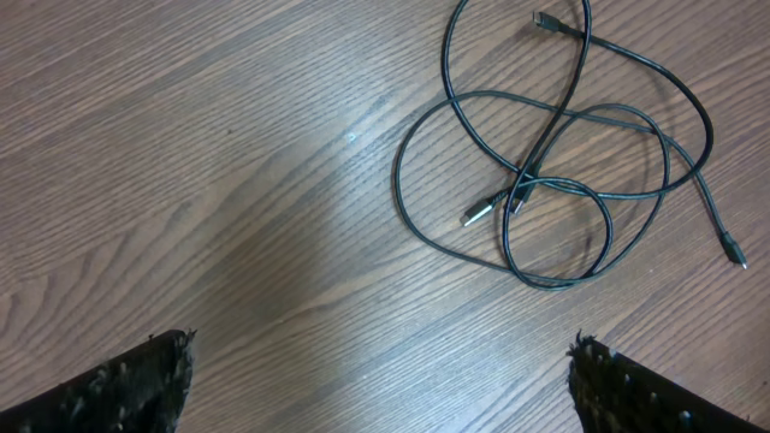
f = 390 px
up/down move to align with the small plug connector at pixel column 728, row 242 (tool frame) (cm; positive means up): -11.1
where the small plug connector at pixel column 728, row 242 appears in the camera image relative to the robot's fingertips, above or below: above
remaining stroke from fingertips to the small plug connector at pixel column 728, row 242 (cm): 25.1
